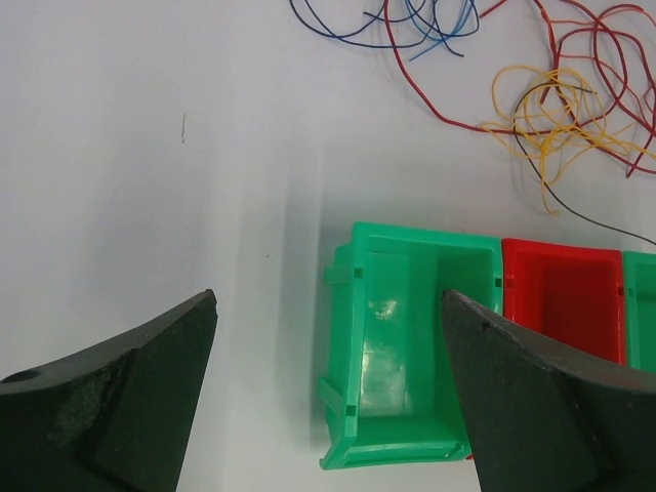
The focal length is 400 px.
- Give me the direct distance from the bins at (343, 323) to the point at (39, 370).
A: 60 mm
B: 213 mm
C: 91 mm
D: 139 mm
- B
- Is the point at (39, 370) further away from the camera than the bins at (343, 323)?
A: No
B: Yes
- A
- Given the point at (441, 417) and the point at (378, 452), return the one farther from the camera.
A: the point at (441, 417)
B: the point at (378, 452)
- A
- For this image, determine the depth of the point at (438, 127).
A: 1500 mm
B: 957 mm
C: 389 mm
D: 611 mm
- C
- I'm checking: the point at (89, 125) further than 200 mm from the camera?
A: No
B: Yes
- B
